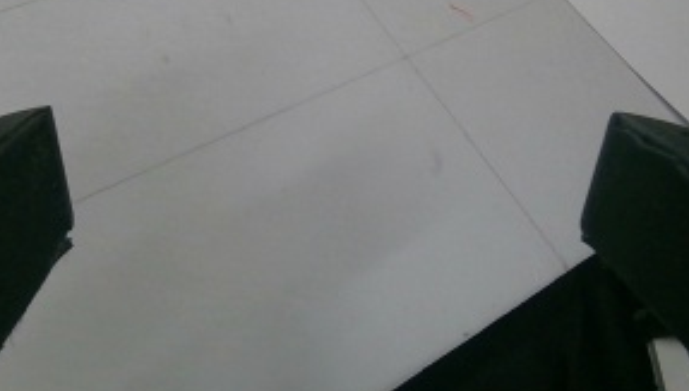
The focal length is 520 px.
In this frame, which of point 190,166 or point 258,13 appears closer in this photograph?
point 190,166

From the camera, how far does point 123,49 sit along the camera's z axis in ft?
0.645

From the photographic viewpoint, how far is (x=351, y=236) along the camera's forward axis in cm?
18.7

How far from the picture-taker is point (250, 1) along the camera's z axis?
0.220 metres

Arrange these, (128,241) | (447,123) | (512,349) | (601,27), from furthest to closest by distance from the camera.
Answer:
1. (601,27)
2. (447,123)
3. (512,349)
4. (128,241)

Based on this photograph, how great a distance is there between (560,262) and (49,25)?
21.8cm

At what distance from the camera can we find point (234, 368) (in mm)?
161

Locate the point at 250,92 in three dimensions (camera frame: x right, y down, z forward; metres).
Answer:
(-0.037, -0.041, 0.202)

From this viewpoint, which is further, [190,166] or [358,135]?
[358,135]

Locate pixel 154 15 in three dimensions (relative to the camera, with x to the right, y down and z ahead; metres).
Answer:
(-0.079, -0.075, 0.206)

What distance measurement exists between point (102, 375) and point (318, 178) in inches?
3.82

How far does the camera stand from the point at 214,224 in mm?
177

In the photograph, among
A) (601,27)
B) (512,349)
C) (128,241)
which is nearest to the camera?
(128,241)

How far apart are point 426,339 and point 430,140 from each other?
0.078 m

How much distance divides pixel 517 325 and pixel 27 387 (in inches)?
6.34

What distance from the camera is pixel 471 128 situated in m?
0.218

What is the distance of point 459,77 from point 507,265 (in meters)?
0.082

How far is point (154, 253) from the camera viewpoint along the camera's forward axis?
16.8cm

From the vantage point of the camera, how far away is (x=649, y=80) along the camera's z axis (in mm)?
250

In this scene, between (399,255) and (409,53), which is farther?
(409,53)

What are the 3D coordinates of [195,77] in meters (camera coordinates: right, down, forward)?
(-0.059, -0.047, 0.199)

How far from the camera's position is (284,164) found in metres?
0.193

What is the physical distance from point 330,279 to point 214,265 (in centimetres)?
3.9
